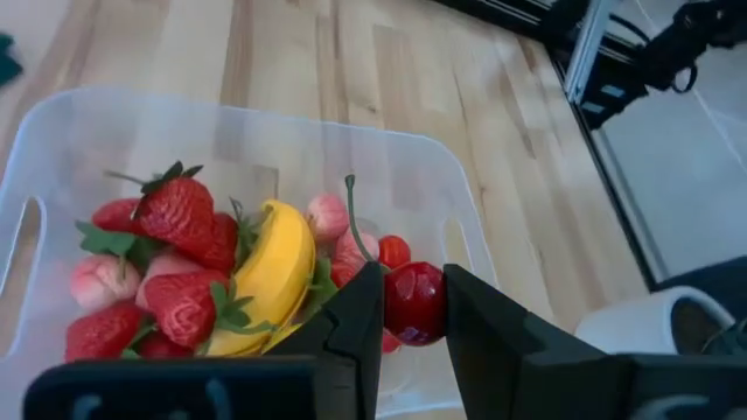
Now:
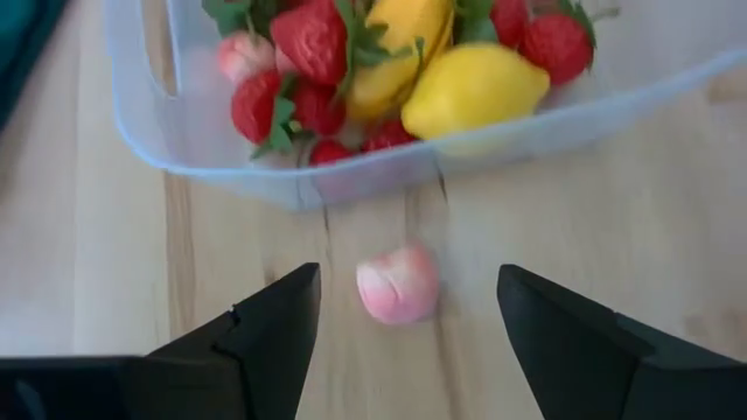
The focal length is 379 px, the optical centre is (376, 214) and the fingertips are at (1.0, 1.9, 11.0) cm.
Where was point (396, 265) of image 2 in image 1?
out of view
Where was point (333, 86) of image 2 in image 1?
[190, 349]
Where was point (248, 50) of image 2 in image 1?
[110, 280]
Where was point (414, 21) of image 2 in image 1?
[276, 295]
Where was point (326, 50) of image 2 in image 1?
[193, 325]
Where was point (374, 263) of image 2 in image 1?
out of view
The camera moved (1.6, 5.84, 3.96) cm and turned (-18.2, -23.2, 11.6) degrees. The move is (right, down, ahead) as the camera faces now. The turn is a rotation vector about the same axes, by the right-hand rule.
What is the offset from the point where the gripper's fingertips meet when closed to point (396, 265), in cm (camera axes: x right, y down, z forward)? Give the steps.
Match in image 1: out of view, so can't triangulate
Depth ≈ 15.9 cm
Right of the camera = (x - centre x) × depth / focal length = (396 - 376) × 15.9 / 379 = 0.8 cm
Down from the camera = (y - centre y) × depth / focal length = (265 - 214) × 15.9 / 379 = 2.1 cm
From the fingertips = (right, down, depth) - fingertips = (0.8, 2.1, 15.9) - (1.0, 1.9, 11.0) = (-0.2, 0.2, 4.9) cm
Is that point where the fingertips would close? no
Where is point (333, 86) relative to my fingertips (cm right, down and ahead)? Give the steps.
Match in image 1: (190, 349)
Lens distortion: small
Corrected for the turn = (190, 349) rotated by (18.2, 23.2, -11.6) degrees = (377, 231)
Parallax in y = 231 - 86 = 145 px
Pixels from centre = 231 - 214 = 17 px
Depth = (focal length × move down - pixels from centre × move ahead) / parallax = (379 × 5.84 - 17 × 3.96) / 145 = (2213.36 - 67.32) / 145 = 2146.04 / 145 = 14.8 cm
Right of the camera = (x - centre x) × depth / focal length = (333 - 376) × 14.8 / 379 = -1.7 cm
Down from the camera = (y - centre y) × depth / focal length = (86 - 214) × 14.8 / 379 = -5.0 cm
From the fingertips = (right, down, depth) - fingertips = (-1.7, -5.0, 14.8) - (1.0, 1.9, 11.0) = (-2.7, -6.9, 3.8) cm
Is that point where the fingertips would close? no
